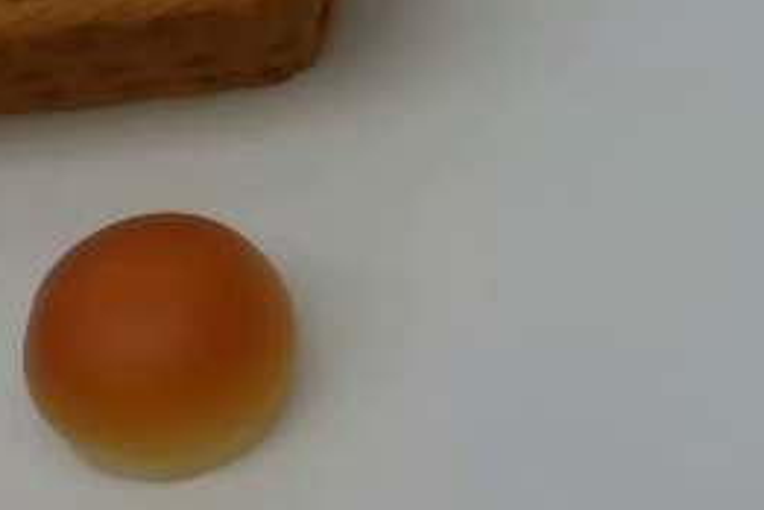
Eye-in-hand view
[INFO] width of the peach-like fruit at column 162, row 347 in scene: 66 mm.
[INFO] the peach-like fruit at column 162, row 347 distance from viewpoint: 422 mm.
